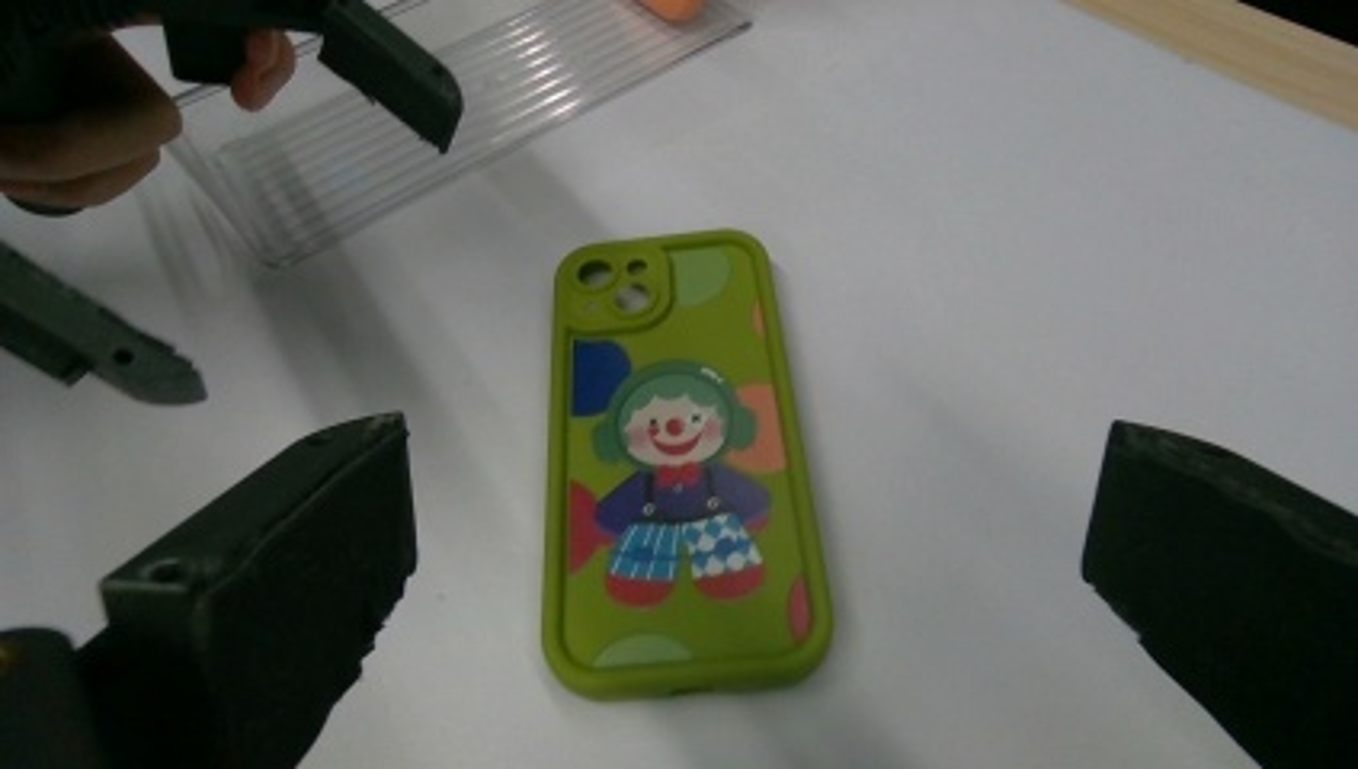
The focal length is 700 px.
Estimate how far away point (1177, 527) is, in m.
0.08
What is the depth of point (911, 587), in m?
0.19
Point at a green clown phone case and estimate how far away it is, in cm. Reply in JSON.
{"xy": [687, 594], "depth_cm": 18.2}
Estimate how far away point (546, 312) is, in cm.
25.4
